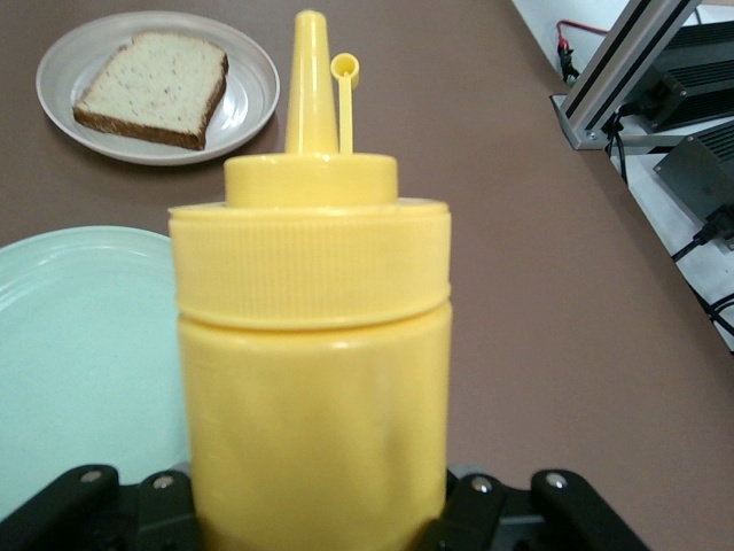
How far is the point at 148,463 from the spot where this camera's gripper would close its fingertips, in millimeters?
155

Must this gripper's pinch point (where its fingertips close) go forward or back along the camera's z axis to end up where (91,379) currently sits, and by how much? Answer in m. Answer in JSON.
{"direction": "forward", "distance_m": 0.110}

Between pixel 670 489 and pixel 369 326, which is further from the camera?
pixel 670 489

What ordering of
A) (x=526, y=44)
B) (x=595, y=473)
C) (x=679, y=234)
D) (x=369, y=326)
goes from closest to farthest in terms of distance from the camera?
1. (x=369, y=326)
2. (x=595, y=473)
3. (x=679, y=234)
4. (x=526, y=44)

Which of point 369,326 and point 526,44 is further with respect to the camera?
point 526,44

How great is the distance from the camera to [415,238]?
0.077m

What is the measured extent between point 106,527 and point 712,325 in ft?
1.555

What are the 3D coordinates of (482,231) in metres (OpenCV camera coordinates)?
(0.102, -0.042, 0.403)

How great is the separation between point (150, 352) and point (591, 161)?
0.467 m

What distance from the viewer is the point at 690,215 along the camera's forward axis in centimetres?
47.0

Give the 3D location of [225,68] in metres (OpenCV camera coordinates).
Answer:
(-0.141, -0.204, 0.430)

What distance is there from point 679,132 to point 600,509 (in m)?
0.603

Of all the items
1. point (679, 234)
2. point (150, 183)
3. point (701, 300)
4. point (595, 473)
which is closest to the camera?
point (595, 473)

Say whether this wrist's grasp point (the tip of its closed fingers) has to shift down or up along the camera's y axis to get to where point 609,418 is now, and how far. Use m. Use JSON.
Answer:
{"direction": "down", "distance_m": 0.046}

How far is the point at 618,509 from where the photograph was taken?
0.299 meters

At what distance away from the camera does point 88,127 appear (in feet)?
1.217

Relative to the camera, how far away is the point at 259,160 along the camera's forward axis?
0.075 metres

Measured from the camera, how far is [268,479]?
77 mm

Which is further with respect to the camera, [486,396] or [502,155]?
[502,155]

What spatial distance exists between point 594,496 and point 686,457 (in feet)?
1.003

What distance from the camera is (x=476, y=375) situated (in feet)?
1.081

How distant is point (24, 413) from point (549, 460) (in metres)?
0.335

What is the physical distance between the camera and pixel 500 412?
1.046 ft

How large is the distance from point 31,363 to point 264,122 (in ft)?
0.825

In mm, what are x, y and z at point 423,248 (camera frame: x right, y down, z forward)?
(10, -5, 80)

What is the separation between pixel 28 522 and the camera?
87 mm

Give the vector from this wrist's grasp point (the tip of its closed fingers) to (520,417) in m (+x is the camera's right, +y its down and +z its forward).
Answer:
(0.119, 0.041, 0.156)
